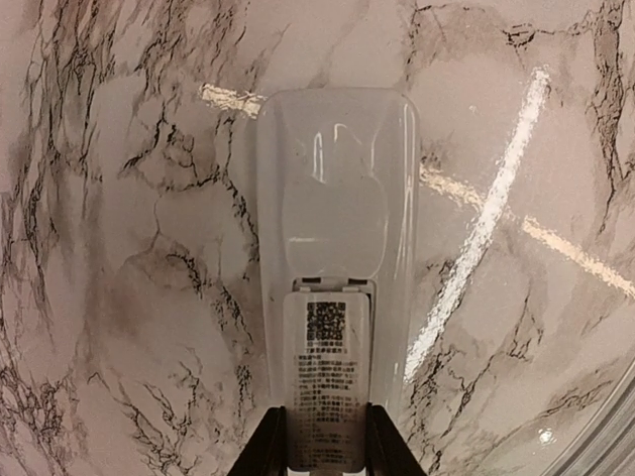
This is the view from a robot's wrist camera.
Between the remote control at (336, 219) and the marble table at (115, 198), which is nearer the lens? That would be the remote control.
How far from the camera would you say the spot at (556, 219) is? A rough figure will do. The spot at (556, 219) sits about 0.10 m away.
Can you tell how far the spot at (199, 395) is from the camera? A rough figure will do. It's 0.14 m away.
How far into the scene is the spot at (501, 81), counting from the camera? A rough figure will do. It's 0.10 m away.
